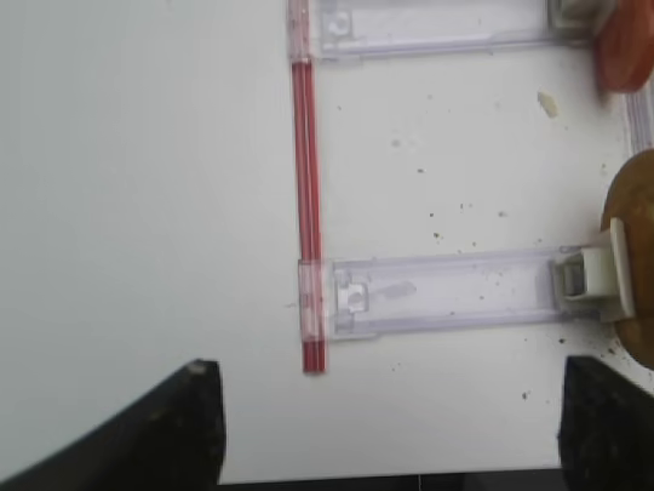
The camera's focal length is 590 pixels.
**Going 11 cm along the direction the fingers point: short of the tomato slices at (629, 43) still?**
yes

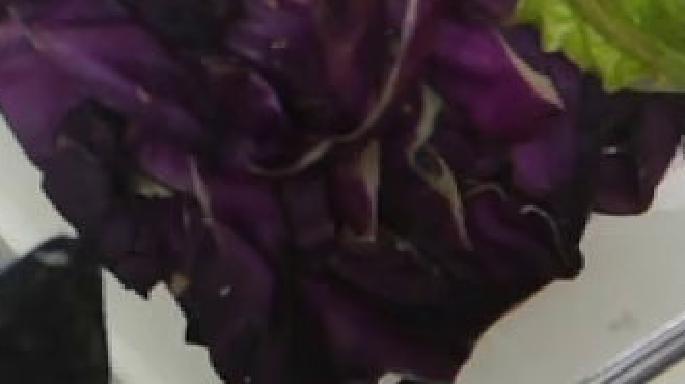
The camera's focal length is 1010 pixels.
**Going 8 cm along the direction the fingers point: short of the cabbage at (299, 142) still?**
no

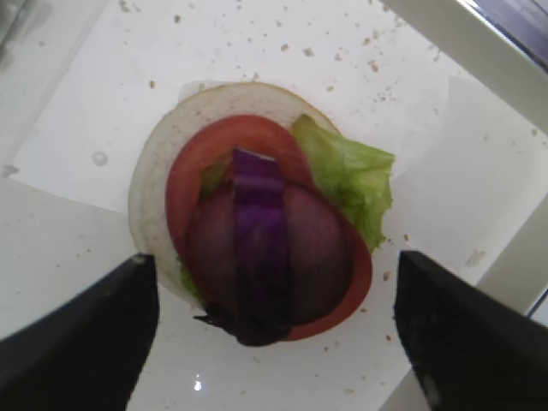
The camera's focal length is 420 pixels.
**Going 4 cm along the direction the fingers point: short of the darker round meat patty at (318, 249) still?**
no

